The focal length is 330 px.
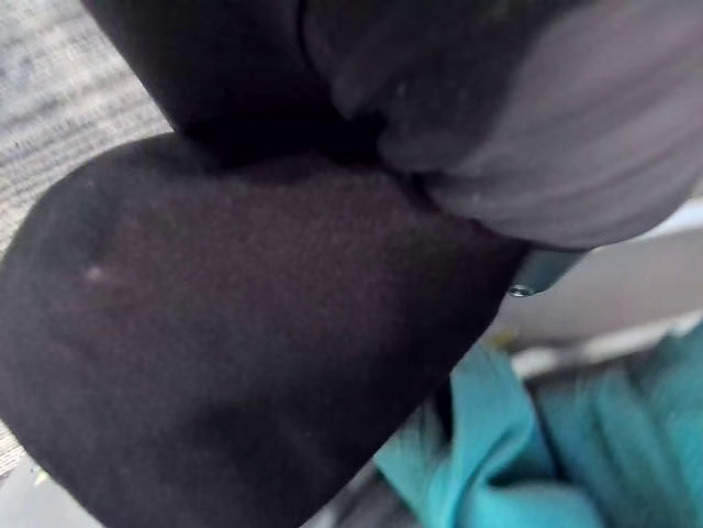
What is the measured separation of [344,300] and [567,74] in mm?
53

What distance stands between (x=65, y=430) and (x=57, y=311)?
2.4 cm

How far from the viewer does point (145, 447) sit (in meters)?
0.067

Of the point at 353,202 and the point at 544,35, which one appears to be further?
the point at 353,202

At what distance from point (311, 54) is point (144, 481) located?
0.090 m

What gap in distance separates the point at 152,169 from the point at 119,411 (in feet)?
0.166

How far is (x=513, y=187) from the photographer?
0.202 ft

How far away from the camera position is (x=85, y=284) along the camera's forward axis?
0.070 meters

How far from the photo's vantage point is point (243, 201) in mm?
71

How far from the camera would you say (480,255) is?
0.250 ft

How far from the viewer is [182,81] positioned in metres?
0.076

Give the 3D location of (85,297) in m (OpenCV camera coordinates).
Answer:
(-0.058, 0.005, 0.069)

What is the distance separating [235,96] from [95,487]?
87mm

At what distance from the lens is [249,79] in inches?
2.75

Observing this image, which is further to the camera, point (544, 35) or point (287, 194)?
point (287, 194)

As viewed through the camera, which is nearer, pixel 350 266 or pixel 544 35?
pixel 544 35

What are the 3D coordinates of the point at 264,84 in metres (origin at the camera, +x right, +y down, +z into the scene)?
(-0.020, -0.040, 0.070)

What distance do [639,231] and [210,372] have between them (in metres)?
0.093

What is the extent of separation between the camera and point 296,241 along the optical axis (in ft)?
0.234

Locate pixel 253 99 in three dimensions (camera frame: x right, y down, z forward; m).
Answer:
(-0.024, -0.038, 0.073)

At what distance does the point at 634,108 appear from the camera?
0.051 metres
